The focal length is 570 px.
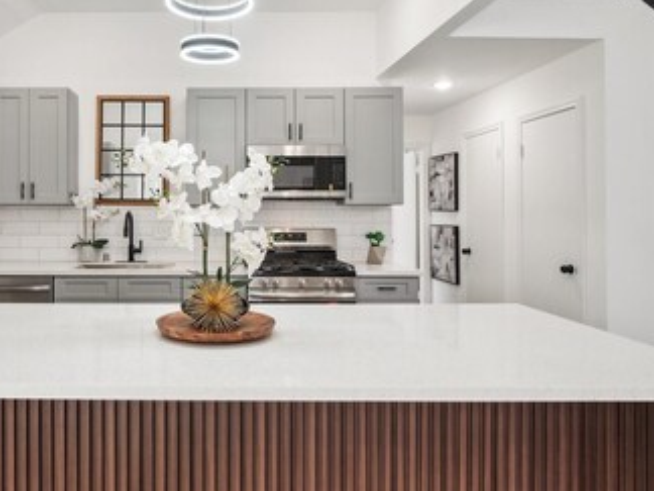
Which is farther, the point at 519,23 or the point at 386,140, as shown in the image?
the point at 386,140

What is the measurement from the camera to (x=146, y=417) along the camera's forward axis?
62.6 inches

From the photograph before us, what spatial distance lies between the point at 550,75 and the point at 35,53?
385 cm

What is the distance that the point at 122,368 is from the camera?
1339 mm

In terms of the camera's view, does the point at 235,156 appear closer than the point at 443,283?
Yes

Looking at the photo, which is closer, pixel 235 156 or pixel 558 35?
pixel 558 35

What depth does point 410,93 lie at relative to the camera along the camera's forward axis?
17.8ft

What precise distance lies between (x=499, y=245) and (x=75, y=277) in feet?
11.2

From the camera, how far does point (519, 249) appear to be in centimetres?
476

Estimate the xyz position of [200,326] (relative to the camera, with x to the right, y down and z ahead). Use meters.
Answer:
(-0.37, 0.23, 1.64)

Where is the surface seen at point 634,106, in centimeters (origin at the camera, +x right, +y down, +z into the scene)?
(172, -83, 367)

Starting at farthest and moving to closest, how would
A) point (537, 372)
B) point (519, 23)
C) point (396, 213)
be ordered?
point (396, 213), point (519, 23), point (537, 372)

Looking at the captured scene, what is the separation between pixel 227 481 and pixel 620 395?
39.7 inches

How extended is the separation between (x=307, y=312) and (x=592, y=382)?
954 mm

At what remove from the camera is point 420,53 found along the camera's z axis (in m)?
3.90

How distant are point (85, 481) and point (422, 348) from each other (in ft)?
3.37

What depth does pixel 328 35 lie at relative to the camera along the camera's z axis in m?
4.56

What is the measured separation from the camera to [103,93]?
425cm

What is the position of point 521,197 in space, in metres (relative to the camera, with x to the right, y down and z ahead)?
(1.41, -0.39, 4.70)

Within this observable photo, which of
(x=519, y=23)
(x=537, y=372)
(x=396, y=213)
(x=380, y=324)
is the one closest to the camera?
(x=537, y=372)

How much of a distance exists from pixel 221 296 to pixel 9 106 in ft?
10.7

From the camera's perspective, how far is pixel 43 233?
4223 millimetres

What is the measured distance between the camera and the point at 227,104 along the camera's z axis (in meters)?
4.24
